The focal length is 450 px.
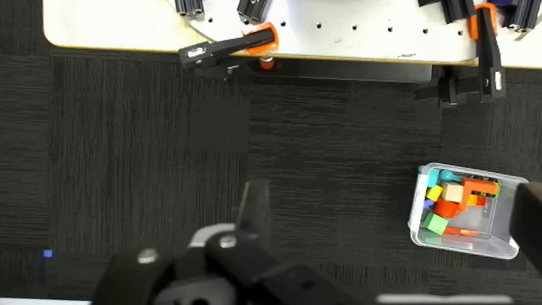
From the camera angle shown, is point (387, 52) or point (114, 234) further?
point (114, 234)

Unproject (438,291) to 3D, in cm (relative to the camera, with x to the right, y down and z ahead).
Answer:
(56.6, 47.0, 149.0)

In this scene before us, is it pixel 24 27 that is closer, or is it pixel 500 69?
pixel 500 69

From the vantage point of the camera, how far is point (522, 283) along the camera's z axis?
1474 millimetres

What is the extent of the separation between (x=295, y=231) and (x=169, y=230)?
16.26 inches

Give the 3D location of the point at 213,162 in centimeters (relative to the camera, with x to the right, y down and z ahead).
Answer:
(-18.5, 3.2, 150.1)

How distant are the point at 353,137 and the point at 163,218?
2.232 ft

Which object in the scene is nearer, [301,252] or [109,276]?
[109,276]

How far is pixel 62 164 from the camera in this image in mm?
1528

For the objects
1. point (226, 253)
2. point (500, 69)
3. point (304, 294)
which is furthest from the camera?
point (500, 69)

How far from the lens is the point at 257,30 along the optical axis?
0.51 meters

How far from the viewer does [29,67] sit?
4.948ft

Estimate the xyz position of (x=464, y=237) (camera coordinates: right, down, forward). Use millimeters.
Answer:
(628, 277, 1426)

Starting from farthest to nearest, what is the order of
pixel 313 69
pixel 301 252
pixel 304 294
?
pixel 301 252 → pixel 313 69 → pixel 304 294

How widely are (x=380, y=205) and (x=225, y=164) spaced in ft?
1.74

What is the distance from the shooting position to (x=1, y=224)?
5.101 feet

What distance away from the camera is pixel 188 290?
112 mm

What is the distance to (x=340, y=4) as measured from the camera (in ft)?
1.69

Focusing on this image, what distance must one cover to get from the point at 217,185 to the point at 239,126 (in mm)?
206

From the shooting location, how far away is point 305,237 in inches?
59.18

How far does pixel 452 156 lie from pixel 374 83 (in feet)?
1.17

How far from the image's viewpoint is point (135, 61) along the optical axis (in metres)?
1.49

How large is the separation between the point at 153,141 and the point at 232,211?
0.34 meters
